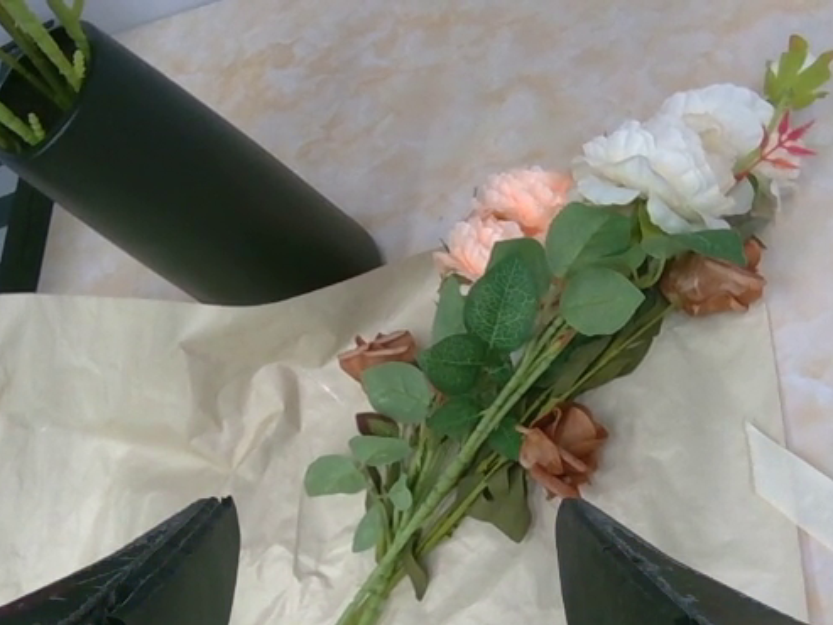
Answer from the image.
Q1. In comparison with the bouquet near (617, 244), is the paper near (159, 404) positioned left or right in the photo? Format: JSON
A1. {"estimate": "left"}

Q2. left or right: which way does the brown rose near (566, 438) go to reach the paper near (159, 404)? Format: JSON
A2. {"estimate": "left"}

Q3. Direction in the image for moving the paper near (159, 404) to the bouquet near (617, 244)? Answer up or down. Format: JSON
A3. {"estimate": "up"}

